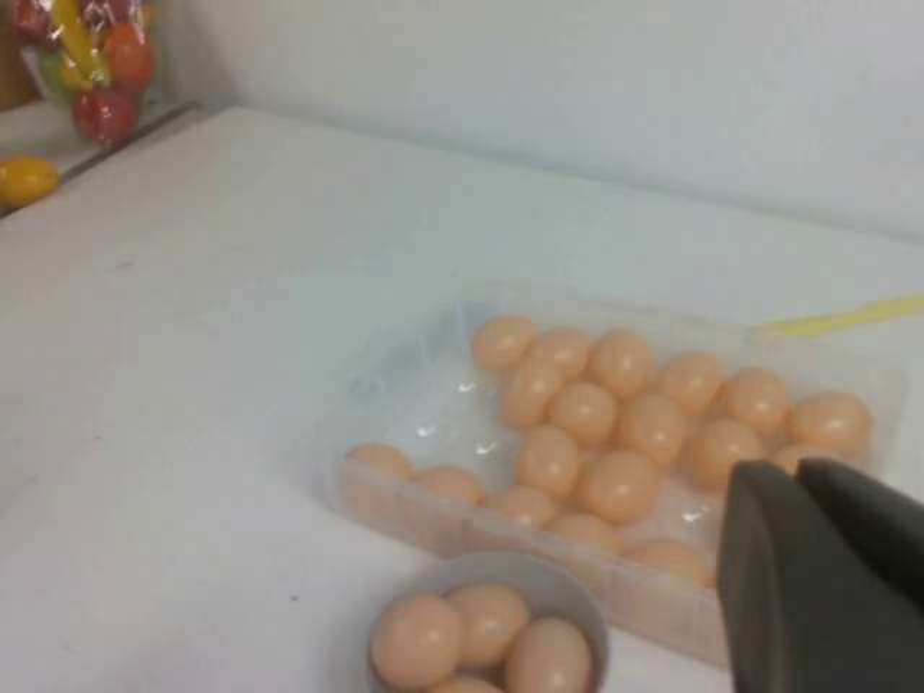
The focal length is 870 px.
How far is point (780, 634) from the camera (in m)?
0.078
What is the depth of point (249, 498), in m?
0.575
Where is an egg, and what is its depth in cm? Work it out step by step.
Pixel: (419, 635)
Edge pixels: (371, 642), (462, 642)
Size in the image = 462 − 371 = 91 px
Real size ≈ 4.5 cm
Depth = focal length × real size / size in the image = 870 × 4.5 / 91 = 43.0 cm
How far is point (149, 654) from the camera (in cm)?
48.8
